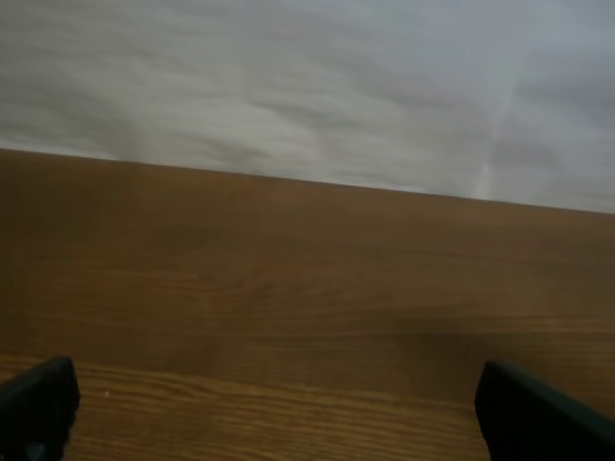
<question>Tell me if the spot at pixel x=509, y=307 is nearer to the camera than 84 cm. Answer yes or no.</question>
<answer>yes</answer>
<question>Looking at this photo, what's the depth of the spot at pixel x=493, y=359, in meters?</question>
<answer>roughly 0.358 m</answer>
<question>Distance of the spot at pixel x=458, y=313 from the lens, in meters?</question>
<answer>roughly 0.405 m</answer>
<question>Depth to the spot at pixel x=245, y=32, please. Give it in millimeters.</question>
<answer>roughly 538 mm</answer>
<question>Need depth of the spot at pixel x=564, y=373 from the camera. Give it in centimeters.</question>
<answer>roughly 35.5 cm</answer>
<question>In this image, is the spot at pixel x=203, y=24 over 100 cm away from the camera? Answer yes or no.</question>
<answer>no</answer>
